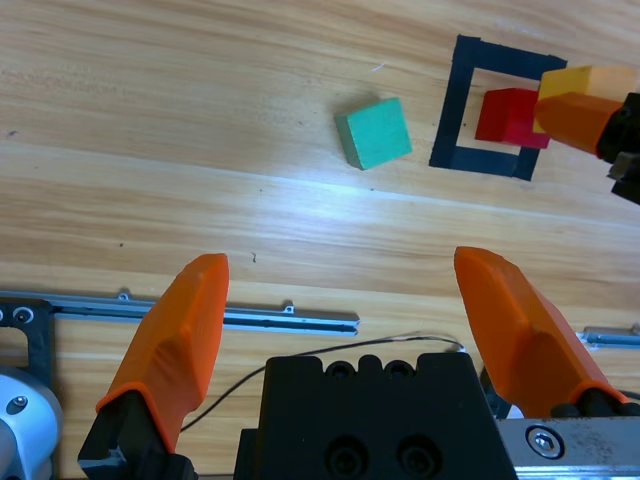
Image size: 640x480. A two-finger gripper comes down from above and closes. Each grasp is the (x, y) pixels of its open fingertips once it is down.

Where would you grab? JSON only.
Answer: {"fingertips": [[354, 87], [379, 175]]}

